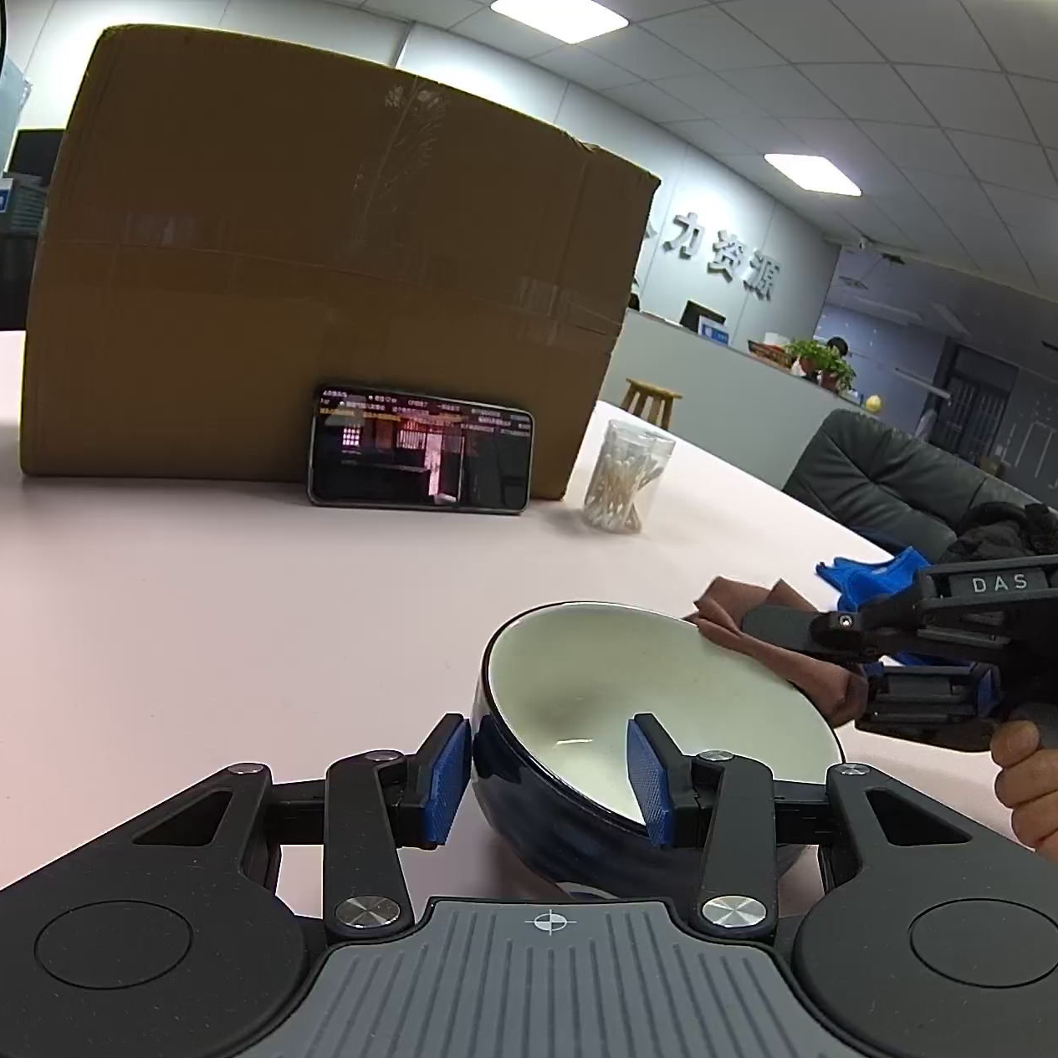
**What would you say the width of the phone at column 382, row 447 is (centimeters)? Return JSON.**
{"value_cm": 7}

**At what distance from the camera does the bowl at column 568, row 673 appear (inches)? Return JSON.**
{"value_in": 7}

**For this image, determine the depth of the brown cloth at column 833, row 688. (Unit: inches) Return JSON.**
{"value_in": 8}

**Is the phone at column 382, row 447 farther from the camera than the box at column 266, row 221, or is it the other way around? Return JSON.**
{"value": "phone"}

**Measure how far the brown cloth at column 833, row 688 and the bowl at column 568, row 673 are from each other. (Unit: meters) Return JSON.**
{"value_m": 0.09}

